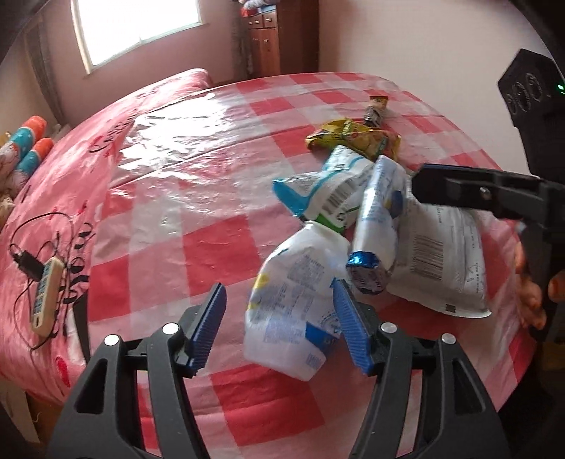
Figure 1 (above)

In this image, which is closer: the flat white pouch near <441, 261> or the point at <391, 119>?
flat white pouch near <441, 261>
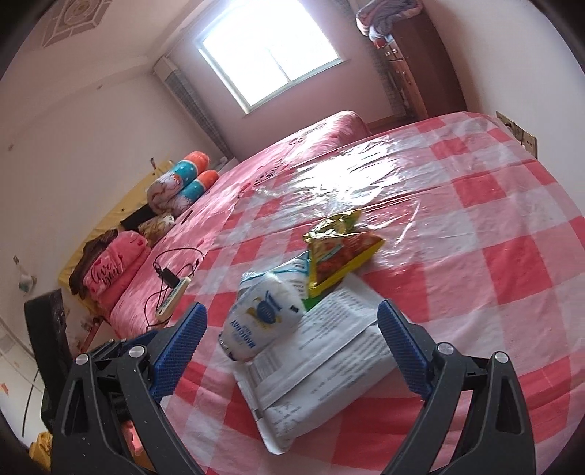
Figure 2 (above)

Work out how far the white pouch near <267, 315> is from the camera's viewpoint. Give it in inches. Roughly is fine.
8
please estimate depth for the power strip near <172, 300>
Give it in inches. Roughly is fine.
23
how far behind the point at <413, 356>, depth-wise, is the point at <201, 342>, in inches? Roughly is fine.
7
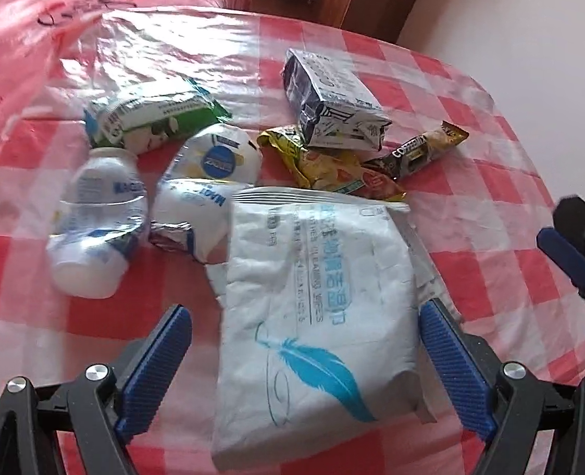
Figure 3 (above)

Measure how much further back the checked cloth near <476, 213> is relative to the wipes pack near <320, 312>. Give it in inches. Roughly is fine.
5
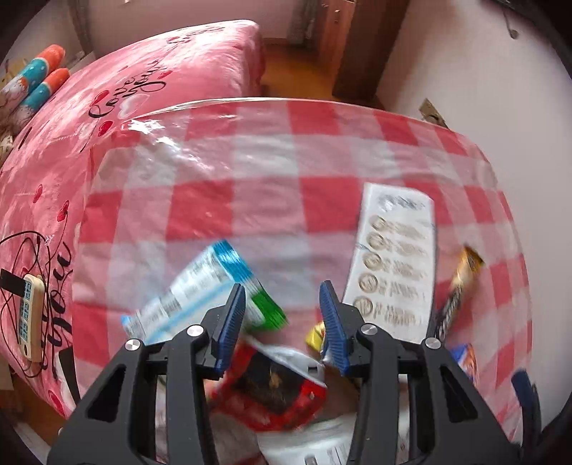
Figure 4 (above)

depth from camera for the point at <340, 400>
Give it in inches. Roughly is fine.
5
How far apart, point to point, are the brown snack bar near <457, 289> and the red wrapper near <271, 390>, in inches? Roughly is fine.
7
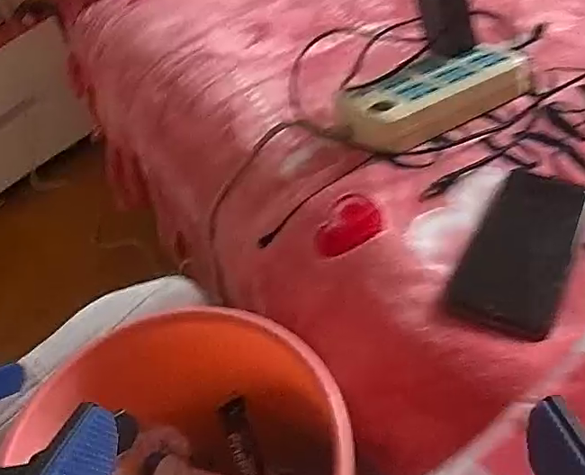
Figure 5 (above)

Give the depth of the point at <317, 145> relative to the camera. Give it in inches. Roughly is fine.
19
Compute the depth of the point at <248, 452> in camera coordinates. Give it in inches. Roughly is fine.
15
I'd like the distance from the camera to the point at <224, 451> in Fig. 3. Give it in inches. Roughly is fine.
4
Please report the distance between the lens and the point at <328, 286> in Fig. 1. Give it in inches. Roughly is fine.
4
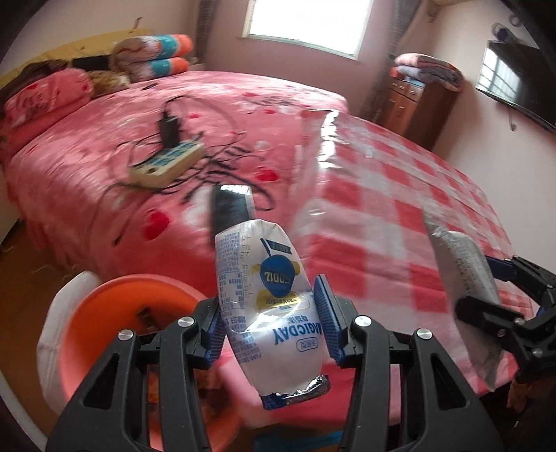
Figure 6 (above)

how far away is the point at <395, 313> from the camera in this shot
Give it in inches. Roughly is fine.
6
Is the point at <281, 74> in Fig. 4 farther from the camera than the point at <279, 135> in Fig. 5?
Yes.
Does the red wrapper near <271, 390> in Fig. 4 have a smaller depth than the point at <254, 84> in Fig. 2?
Yes.
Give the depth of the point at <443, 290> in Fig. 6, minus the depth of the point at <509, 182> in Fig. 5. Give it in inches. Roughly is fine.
-7
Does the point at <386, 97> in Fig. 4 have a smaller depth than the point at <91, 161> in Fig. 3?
No.
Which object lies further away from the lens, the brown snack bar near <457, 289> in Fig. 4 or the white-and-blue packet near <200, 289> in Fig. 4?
brown snack bar
